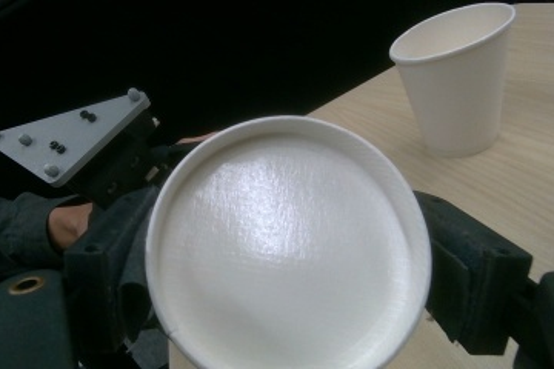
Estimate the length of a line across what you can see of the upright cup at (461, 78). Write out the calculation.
Real size ≈ 8.2 cm
Edges: (397, 69), (504, 84)
Apparent size = √((504 − 397)² + (84 − 69)²) = 108 px
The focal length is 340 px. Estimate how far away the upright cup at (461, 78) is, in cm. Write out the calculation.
Depth = focal length × real size / apparent size = 340 × 8.2 / 108 = 25.8 cm
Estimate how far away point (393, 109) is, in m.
0.413
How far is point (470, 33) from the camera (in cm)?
28.9
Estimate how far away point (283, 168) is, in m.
0.084
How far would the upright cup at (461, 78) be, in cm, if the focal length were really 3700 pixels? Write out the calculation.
Depth = focal length × real size / apparent size = 3700 × 8.2 / 108 = 280.9 cm
